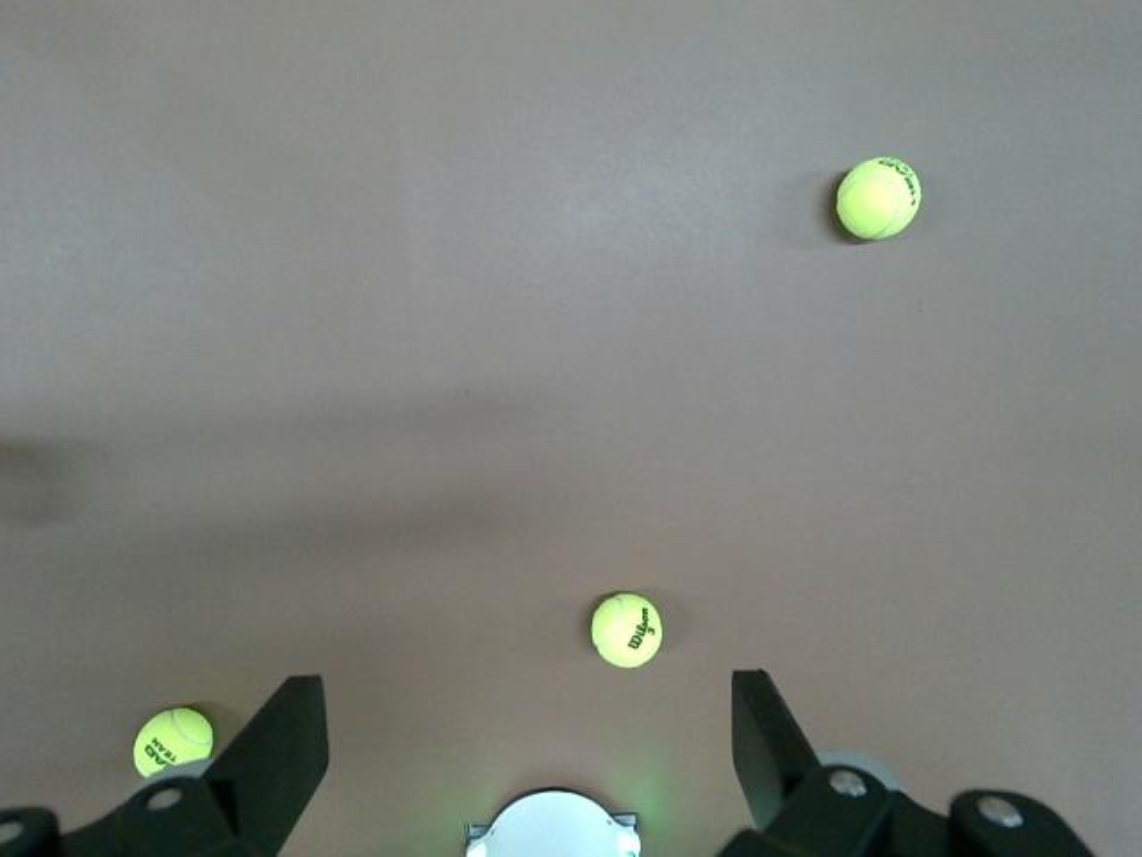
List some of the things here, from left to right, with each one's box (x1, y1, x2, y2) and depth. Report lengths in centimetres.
yellow tennis ball: [134, 707, 214, 777], 66.0 cm
yellow tennis ball: [591, 593, 662, 668], 64.5 cm
yellow tennis ball: [837, 157, 923, 239], 56.9 cm

